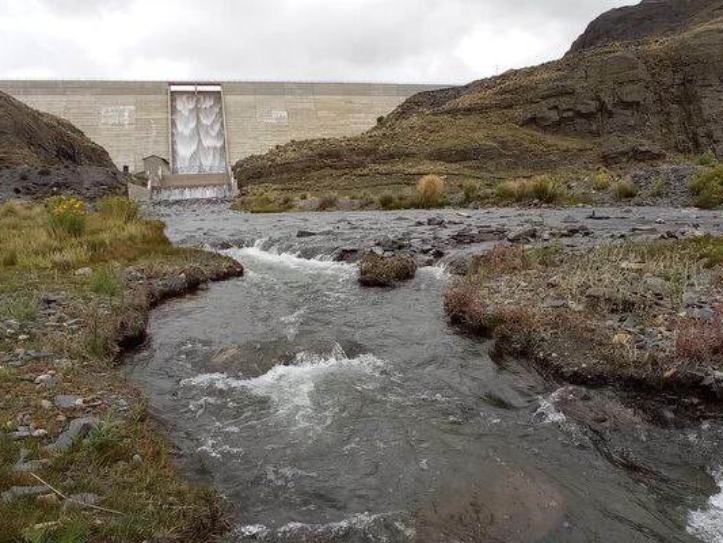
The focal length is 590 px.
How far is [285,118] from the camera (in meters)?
70.8

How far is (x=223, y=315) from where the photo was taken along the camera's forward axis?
34.1ft

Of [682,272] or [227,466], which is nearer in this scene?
[227,466]

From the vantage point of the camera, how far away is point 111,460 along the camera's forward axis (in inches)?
180

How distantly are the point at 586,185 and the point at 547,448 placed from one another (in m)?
27.8

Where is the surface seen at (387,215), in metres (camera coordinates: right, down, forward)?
(1.19, -2.60, 27.16)

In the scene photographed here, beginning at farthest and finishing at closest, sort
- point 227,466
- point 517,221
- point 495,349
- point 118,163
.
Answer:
point 118,163 → point 517,221 → point 495,349 → point 227,466

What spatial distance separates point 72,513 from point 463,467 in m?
3.21

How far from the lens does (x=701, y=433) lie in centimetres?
579

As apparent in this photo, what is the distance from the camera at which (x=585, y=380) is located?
6.73m

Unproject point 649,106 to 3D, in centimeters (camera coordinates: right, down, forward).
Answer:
(2617, -1500, 5329)

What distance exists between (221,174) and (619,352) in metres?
56.1

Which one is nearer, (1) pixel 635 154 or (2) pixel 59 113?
(1) pixel 635 154

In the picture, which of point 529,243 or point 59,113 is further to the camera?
point 59,113

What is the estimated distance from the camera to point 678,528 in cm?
451

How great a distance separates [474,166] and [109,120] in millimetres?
44138

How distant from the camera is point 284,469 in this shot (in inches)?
209

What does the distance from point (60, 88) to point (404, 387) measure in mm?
74496

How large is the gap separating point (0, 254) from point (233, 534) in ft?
33.1

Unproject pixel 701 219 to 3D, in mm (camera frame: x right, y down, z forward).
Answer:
(11046, -1694, 18978)

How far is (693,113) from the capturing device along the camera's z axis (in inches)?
2071

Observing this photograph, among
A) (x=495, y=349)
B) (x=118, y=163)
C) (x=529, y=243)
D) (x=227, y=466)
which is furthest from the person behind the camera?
(x=118, y=163)

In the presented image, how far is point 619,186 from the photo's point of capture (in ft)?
93.4
